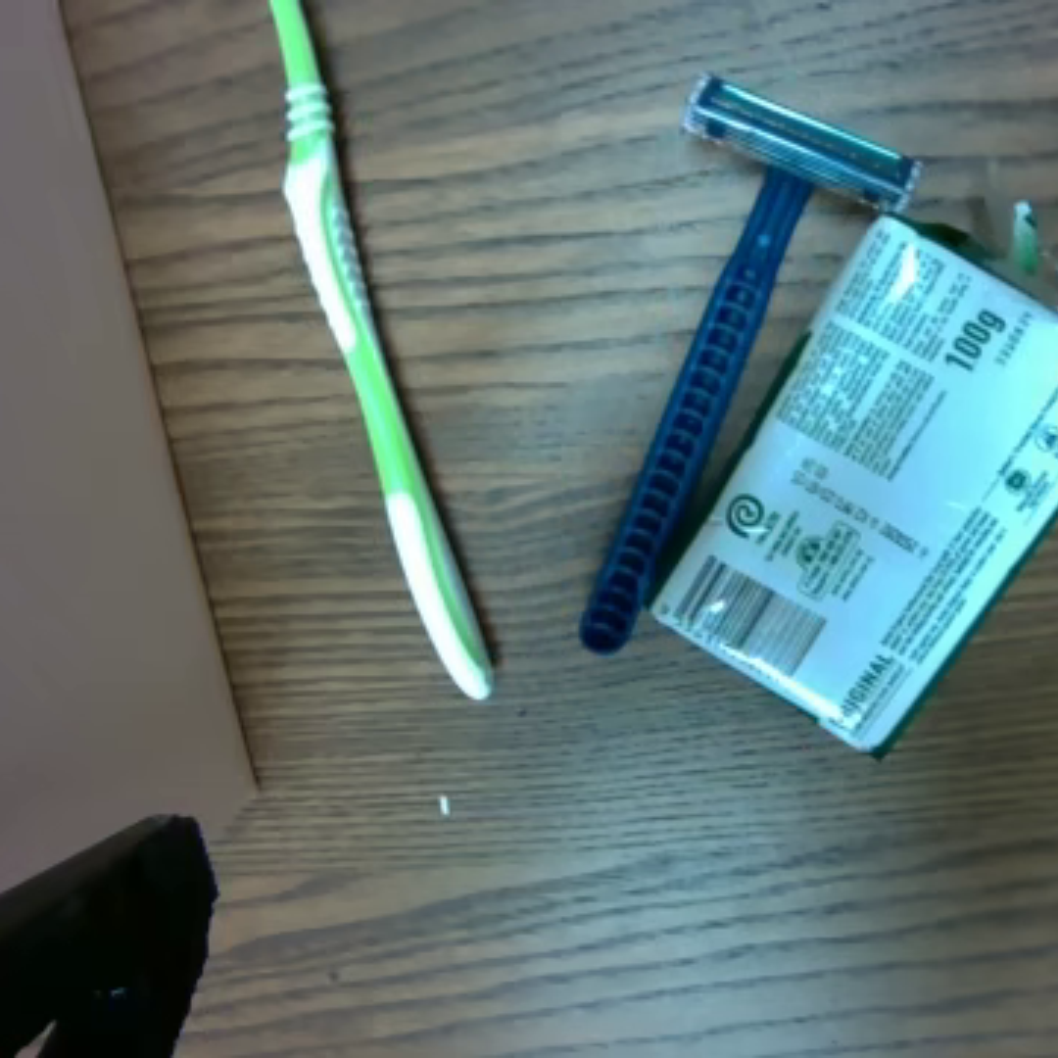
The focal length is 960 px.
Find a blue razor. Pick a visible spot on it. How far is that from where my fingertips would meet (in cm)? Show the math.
Where the fingertips would meet: at (644, 875), depth ≈ 9.5 cm
Blue razor: at (815, 157), depth ≈ 17.2 cm
Ahead = object depth − fingertip depth = 17.2 − 9.5 = 7.7 cm
Right of the fingertips ≈ 3.1 cm
Down from the fingertips ≈ -10.1 cm
Distance = √(ahead² + right² + down²) = √(7.7² + 3.1² + (-10.1)²) = 13.1 cm
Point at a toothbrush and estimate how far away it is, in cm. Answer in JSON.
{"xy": [312, 180], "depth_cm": 18.8}
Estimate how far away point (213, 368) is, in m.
0.210
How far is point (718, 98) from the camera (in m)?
0.173
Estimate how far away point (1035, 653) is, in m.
0.202
